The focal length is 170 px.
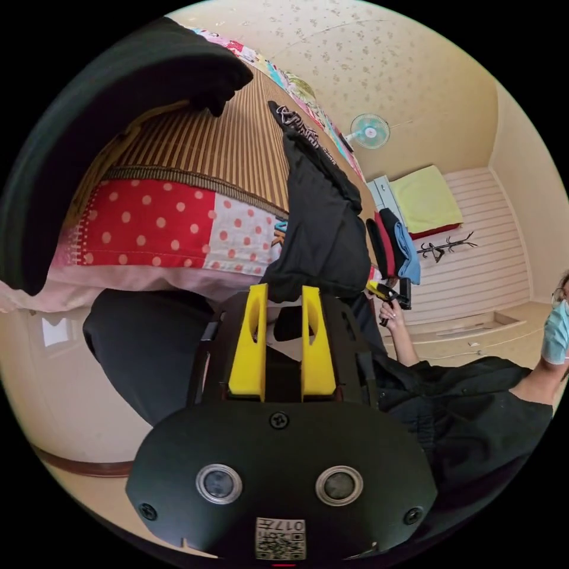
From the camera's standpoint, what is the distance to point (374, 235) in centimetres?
75.0

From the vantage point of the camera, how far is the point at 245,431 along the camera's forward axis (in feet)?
0.137

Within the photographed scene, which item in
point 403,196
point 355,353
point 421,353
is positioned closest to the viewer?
point 355,353

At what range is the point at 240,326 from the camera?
86 millimetres

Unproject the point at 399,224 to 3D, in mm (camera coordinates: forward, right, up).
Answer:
(692, 565, 335)

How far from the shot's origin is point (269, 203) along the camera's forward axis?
201 millimetres

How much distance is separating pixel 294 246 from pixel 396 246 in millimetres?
724

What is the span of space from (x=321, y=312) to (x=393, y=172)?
9.409ft

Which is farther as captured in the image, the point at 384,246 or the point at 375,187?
the point at 375,187

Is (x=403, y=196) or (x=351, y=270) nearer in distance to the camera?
(x=351, y=270)

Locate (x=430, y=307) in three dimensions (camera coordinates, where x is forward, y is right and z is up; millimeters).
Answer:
(1948, 2130, -241)

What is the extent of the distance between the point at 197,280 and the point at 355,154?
2.362 metres

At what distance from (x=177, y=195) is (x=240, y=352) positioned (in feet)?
0.466

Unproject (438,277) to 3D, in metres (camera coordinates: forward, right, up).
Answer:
(1.836, 2.185, 0.203)

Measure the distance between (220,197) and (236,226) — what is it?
3.5 cm

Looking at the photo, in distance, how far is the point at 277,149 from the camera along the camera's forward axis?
0.800 feet

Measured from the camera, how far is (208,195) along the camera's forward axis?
137mm

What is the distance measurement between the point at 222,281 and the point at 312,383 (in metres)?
0.164

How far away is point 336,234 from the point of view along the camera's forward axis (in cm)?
34.6

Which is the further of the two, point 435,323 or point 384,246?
point 435,323

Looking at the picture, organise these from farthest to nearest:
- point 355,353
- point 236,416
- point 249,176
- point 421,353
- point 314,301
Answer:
1. point 421,353
2. point 249,176
3. point 314,301
4. point 355,353
5. point 236,416

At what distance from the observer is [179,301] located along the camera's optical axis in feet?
0.570

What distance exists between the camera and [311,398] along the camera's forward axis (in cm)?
6.0
